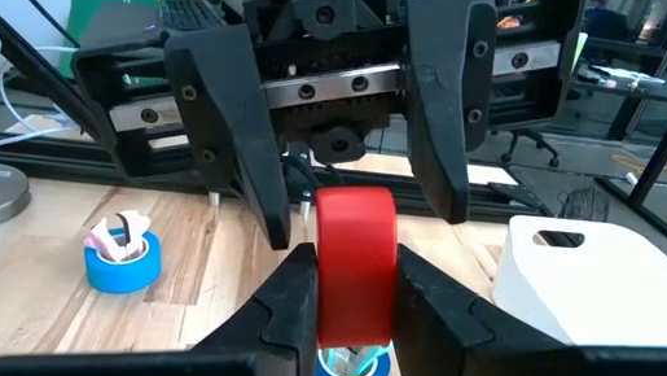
### Identify the one closer to the camera: the spot at pixel (x=303, y=272) or the spot at pixel (x=124, y=82).
spot at pixel (x=303, y=272)

### Identify the one closer to the camera: the spot at pixel (x=501, y=280) or the spot at pixel (x=582, y=189).
spot at pixel (x=501, y=280)

### Identify the one closer to the camera: the spot at pixel (x=624, y=213) or the spot at pixel (x=285, y=77).
spot at pixel (x=285, y=77)

### Please tell me the depth of the spot at pixel (x=57, y=305) as seen from the camera. Use inches. Digits only.
12.5

### Please give distance of the spot at pixel (x=501, y=280) from the spot at pixel (x=57, y=305). Use inches. Digits only.
15.2

### Next, the distance between the spot at pixel (x=124, y=82) and the spot at pixel (x=285, y=77). Use inches. Digits only.
2.6

